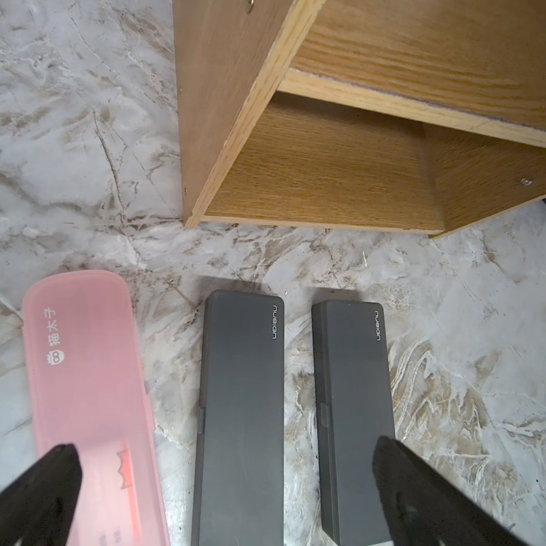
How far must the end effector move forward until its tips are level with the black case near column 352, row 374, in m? The black case near column 352, row 374: 0.152 metres.
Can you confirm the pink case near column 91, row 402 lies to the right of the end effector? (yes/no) No.
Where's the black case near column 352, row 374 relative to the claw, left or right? That's right.
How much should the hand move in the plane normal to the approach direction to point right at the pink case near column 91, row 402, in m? Go 0.096 metres left and 0.080 metres down.
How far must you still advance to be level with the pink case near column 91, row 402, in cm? 9.5 centimetres.
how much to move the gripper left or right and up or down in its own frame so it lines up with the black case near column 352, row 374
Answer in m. Shift 0.114 metres right and 0.107 metres down.
